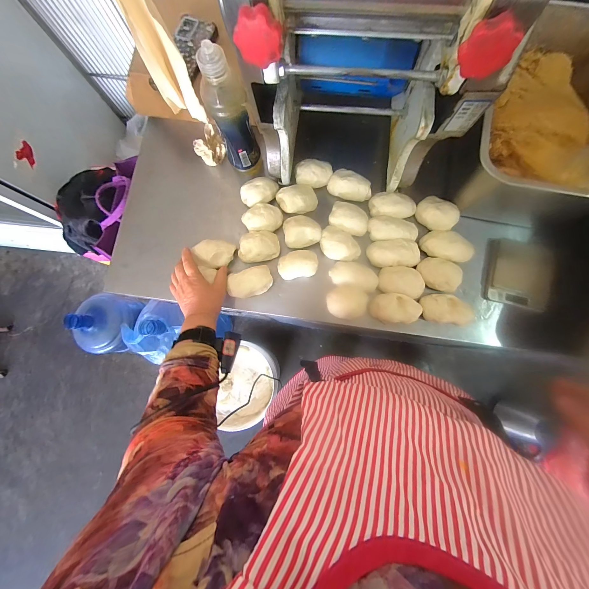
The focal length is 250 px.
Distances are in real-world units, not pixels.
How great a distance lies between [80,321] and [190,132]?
81.4 centimetres

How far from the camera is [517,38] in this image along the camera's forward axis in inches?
8.25

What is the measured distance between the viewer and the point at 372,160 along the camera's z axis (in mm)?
609

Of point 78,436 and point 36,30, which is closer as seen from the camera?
point 36,30

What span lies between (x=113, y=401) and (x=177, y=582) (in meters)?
1.552

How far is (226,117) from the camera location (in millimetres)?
415

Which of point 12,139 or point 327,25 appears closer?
point 327,25

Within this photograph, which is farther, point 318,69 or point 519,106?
point 519,106

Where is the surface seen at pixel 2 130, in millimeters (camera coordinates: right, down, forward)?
(-844, -473, 721)

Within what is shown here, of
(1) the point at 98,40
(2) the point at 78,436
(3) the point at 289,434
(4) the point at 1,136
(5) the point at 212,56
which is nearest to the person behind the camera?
(3) the point at 289,434

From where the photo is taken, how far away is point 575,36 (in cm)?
44.5

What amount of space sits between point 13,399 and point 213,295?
1.641 meters

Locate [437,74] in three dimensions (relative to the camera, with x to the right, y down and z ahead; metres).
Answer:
(0.164, -0.253, 0.287)

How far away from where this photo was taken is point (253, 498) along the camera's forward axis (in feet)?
0.533

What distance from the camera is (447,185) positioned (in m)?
0.531

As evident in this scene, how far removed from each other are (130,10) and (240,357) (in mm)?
877

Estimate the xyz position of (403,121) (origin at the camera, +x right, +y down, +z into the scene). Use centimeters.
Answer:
(19.0, -30.1, 43.4)

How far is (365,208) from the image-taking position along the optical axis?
0.529 m

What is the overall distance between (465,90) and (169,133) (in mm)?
579

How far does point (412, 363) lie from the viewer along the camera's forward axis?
1253 mm

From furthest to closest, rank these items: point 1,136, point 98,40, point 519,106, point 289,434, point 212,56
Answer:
point 98,40 → point 1,136 → point 519,106 → point 212,56 → point 289,434

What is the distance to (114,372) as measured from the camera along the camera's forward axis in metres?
1.304

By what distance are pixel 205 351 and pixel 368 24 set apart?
47.5 cm
